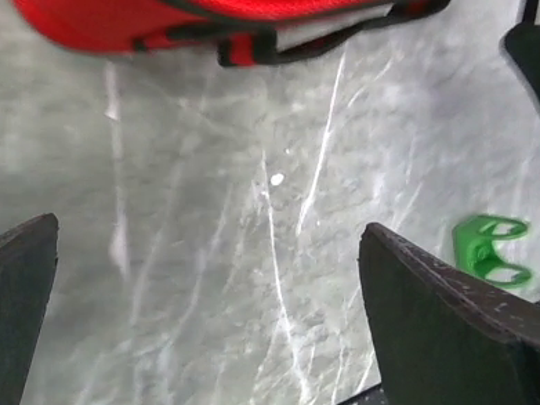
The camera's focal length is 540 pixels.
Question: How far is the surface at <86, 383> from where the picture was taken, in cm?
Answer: 22 cm

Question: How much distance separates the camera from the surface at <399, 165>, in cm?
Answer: 33 cm

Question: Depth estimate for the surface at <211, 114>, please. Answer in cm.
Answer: 24 cm

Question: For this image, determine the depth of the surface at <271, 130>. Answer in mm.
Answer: 266 mm

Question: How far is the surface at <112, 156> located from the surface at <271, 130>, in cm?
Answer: 8 cm

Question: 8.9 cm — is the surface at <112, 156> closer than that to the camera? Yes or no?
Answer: no

